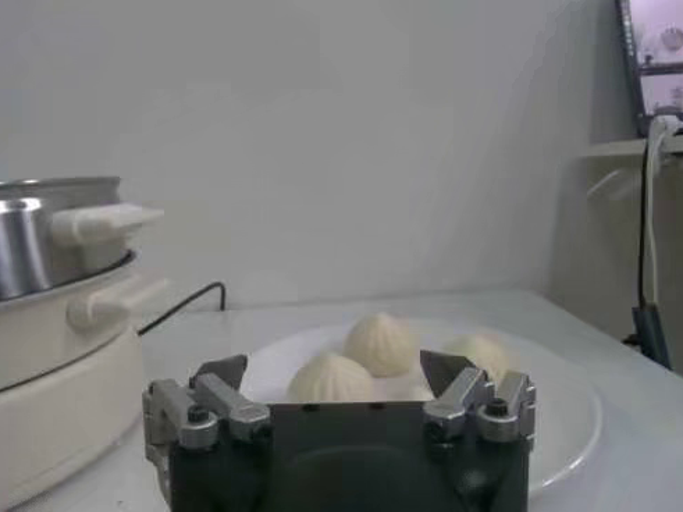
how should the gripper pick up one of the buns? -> grip it gently around the sides so the soft dough doesn't get squashed.
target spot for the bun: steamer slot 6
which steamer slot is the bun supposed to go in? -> it should go in steamer slot 6.
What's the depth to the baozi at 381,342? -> ~463mm
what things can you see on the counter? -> steamer pot, plate, buns, black cord
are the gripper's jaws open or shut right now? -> open, with a gap between them
